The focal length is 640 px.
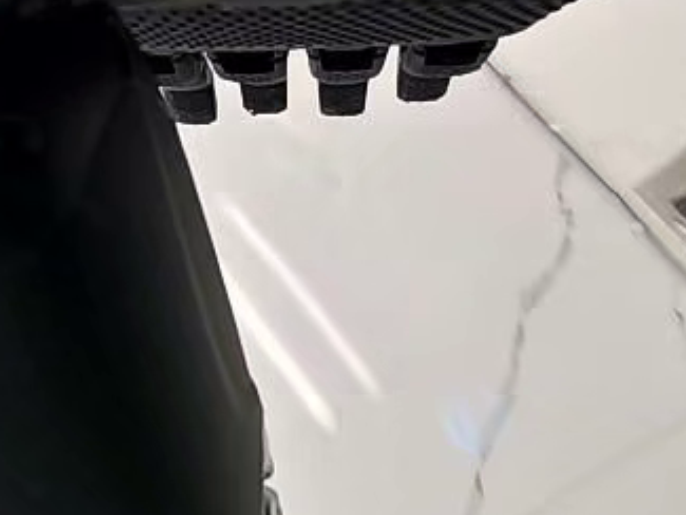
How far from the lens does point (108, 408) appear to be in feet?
0.177

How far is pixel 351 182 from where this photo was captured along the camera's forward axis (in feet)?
2.199

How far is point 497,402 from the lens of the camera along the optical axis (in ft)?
2.020

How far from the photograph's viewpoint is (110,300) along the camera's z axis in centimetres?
5.3

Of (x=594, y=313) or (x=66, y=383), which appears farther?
(x=594, y=313)

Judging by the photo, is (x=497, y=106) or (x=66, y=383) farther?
(x=497, y=106)

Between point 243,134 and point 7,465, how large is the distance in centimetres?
68.2

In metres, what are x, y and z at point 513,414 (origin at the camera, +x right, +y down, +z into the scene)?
(0.153, 0.143, 0.610)

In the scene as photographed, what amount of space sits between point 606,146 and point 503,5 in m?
0.541

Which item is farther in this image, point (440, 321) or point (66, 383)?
point (440, 321)

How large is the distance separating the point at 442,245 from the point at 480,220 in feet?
0.141

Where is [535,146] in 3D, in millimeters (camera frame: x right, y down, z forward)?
(177, -104, 619)

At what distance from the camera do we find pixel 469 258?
24.89 inches

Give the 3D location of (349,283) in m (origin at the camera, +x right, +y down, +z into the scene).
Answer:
(0.004, 0.027, 0.664)

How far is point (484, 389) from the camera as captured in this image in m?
0.620

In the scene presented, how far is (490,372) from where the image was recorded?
619 millimetres

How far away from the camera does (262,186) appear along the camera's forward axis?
70.0cm

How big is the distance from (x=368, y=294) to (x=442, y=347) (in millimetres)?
88

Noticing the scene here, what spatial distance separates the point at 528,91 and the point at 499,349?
244mm

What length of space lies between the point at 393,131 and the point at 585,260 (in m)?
0.219

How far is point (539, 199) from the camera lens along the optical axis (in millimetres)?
616
